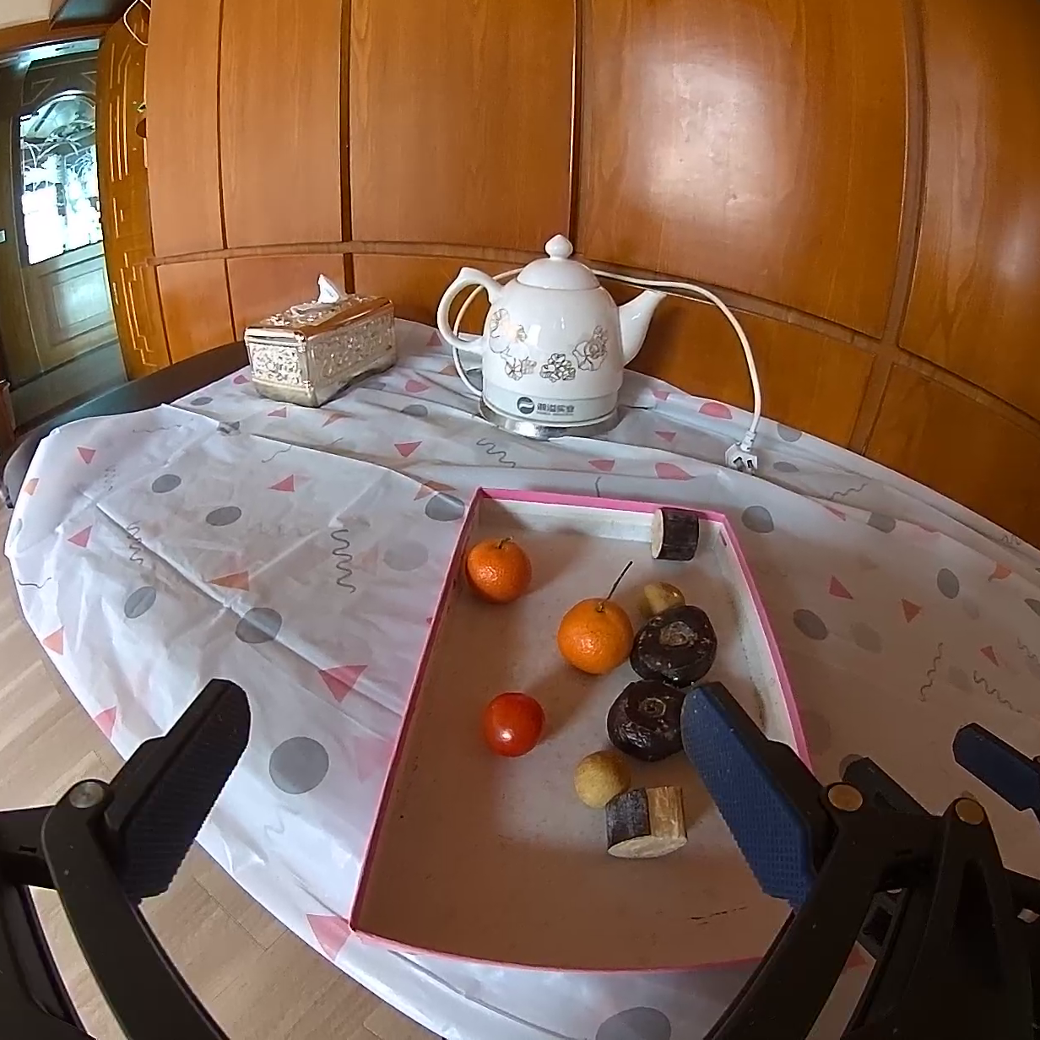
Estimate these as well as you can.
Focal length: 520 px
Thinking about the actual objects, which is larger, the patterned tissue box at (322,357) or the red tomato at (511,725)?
patterned tissue box
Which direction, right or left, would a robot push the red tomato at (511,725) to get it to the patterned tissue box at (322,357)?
left
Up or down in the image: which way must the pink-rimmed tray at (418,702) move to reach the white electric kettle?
up
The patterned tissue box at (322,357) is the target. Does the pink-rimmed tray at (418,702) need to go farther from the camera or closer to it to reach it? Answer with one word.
farther
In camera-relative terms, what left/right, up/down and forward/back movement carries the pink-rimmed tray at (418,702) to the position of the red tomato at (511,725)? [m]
0.04 to the right / 0.01 down / 0.01 back
